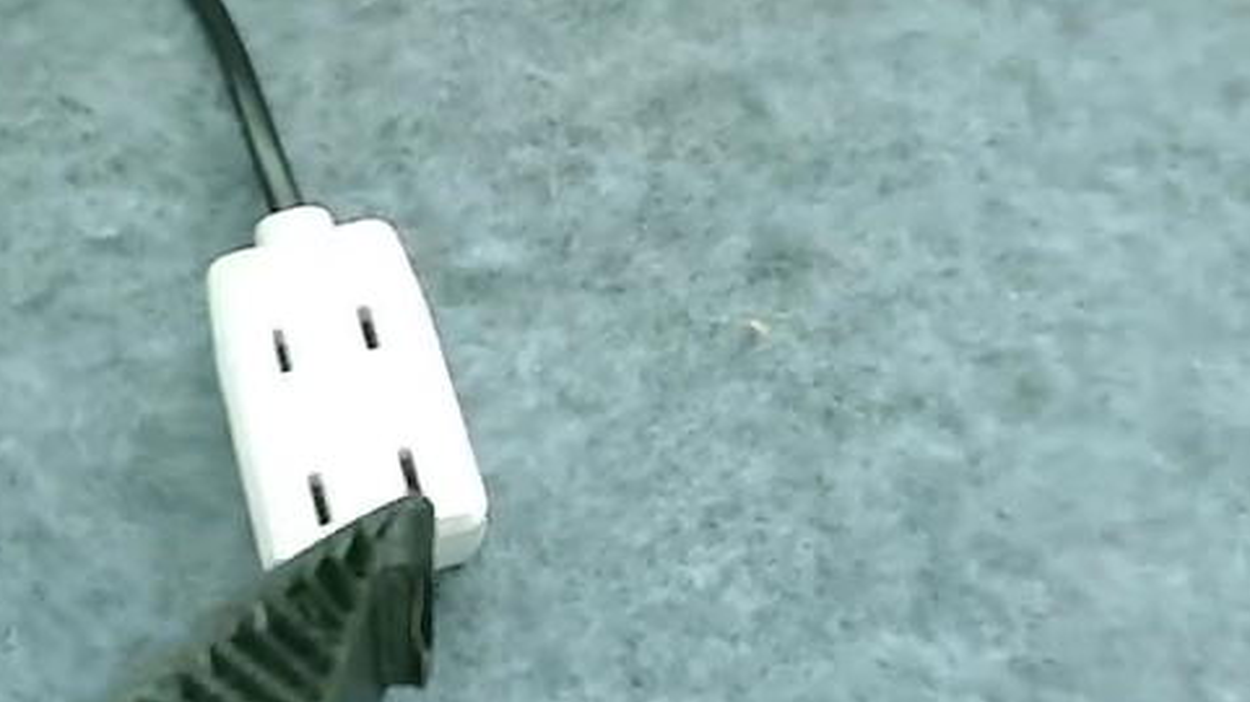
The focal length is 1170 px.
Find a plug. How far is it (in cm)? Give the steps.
Position in the image: (344, 419)
Edge pixels: (230, 419), (448, 369)
Apparent size = √((448 - 230)² + (419 - 369)²) = 224 px
Actual size ≈ 3.0 cm
Depth = focal length × actual size / apparent size = 1170 × 3.0 / 224 = 15.7 cm
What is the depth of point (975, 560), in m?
0.167
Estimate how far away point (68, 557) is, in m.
0.166
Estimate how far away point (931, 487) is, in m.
0.172
